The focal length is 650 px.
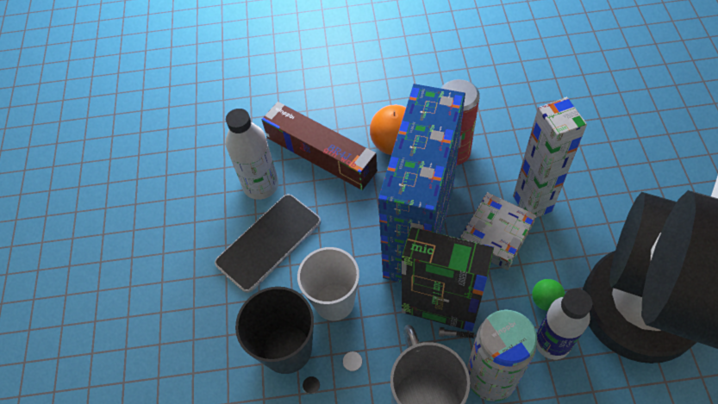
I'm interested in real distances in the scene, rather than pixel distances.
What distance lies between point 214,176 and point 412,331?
0.400m

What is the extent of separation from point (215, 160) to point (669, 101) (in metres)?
0.690

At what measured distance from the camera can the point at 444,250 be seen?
2.285 ft

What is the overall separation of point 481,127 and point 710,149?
326mm

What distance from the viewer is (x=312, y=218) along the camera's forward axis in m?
0.908

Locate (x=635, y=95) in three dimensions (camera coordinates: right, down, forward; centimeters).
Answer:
(42.2, -16.3, 99.6)

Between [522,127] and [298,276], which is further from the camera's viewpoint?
[522,127]

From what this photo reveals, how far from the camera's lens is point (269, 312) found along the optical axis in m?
0.797

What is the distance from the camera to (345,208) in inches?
36.31

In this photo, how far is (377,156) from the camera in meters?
0.965

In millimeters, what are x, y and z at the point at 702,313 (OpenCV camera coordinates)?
(240, 78, 456)

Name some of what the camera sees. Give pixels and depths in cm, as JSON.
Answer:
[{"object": "phone", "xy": [267, 243], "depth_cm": 89.2}, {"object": "mug", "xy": [427, 381], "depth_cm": 78.8}, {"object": "box", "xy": [321, 146], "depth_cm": 92.1}, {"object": "bolt", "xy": [454, 333], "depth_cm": 81.1}]

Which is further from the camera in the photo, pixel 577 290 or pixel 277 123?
pixel 277 123

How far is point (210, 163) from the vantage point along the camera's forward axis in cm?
97.6

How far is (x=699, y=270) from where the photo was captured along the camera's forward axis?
44.9cm

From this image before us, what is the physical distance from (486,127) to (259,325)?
1.472 ft

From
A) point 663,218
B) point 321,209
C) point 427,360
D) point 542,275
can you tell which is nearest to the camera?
point 663,218

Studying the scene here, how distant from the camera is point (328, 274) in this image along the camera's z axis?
839 millimetres
